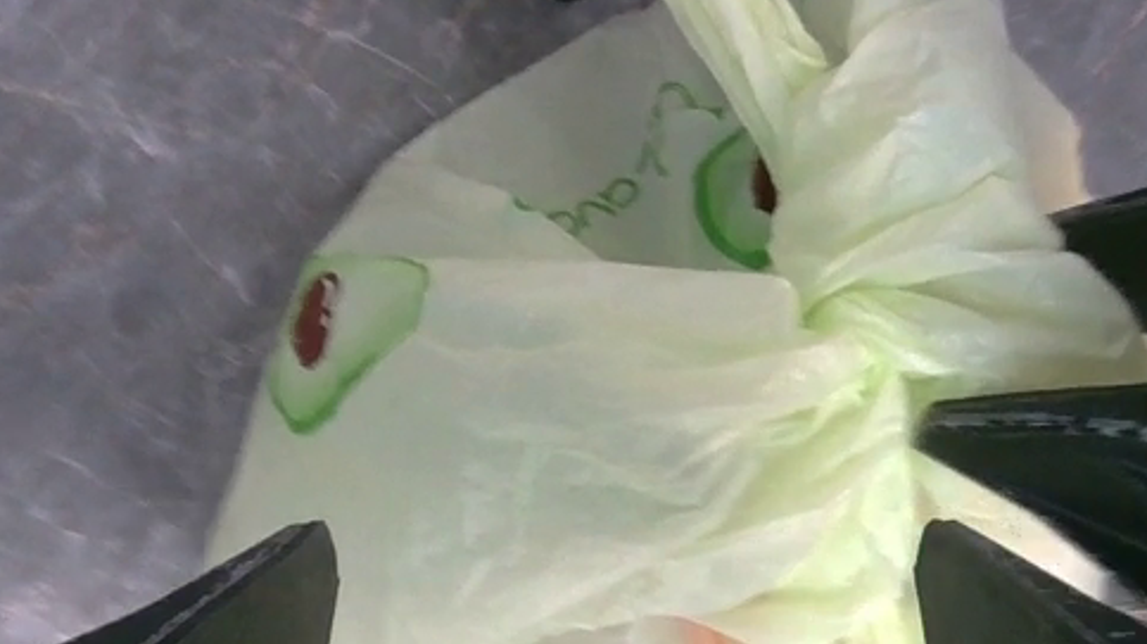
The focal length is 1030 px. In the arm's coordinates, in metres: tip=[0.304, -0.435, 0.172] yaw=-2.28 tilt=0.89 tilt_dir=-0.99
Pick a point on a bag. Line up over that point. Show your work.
Bag: at (654, 293)
Where the gripper would land: (541, 502)
Error right in the picture ≈ 0.022 m
Error up in the picture ≈ 0.041 m
Picture right, in the arm's axes = (cos(yaw), sin(yaw)) = (cos(-2.28), sin(-2.28)) = (-0.651, -0.759)
Picture up, in the arm's axes = (-sin(yaw), cos(yaw)) = (0.759, -0.651)
Move = error right · picture right + error up · picture up = 0.022 · (-0.651, -0.759) + 0.041 · (0.759, -0.651) = (0.017, -0.043) m
Target = tip + move = (0.304, -0.435) + (0.017, -0.043) = (0.321, -0.478) m
Distance to move = √(0.017² + (-0.043)²) = 0.046 m
Lined up before moving (within 0.02 m)? 0.046 ≥ 0.02, so no
